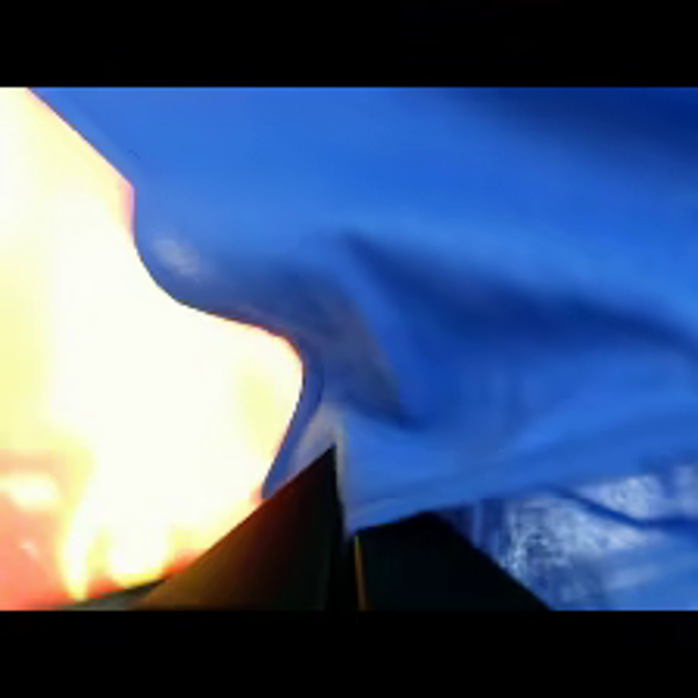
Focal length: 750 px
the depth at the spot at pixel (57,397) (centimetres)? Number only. 27.4
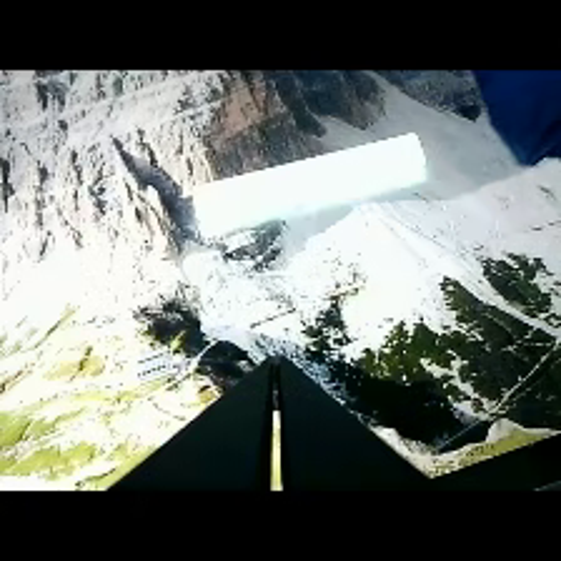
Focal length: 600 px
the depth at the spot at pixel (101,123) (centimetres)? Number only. 62.0
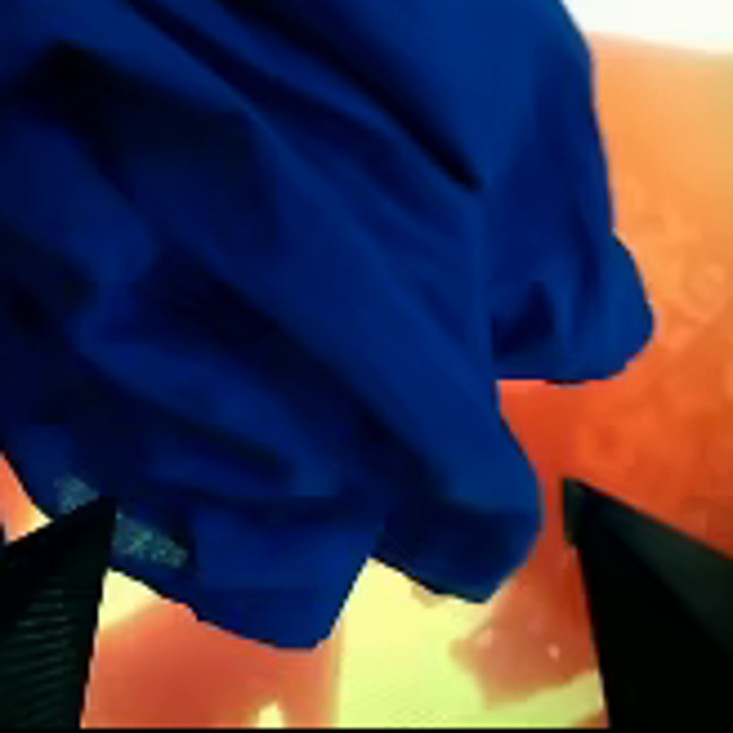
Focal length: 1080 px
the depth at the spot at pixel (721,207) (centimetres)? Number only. 33.4
